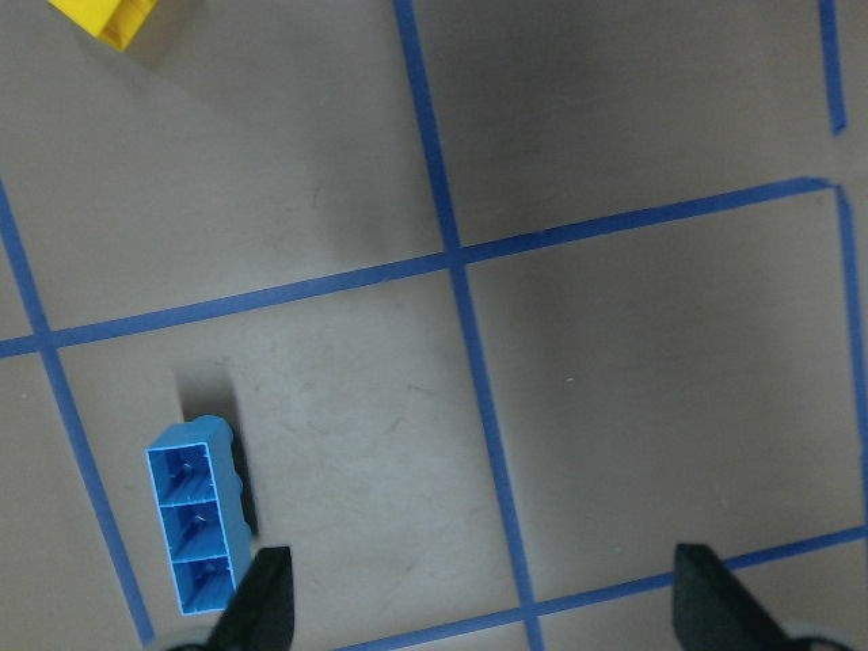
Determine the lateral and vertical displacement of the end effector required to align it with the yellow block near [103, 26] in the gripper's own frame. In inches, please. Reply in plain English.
Needs 6.9 in to the left and 7.3 in up to point at the yellow block near [103, 26].

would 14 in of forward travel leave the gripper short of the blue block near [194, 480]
no

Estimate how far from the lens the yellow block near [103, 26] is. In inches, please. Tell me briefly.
Roughly 11.9 in.

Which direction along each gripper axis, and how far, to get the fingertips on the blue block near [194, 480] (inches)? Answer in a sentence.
The hand-frame displacement from the fingertips to the blue block near [194, 480] is 5.9 in to the left, 1.9 in down and 7.2 in forward.

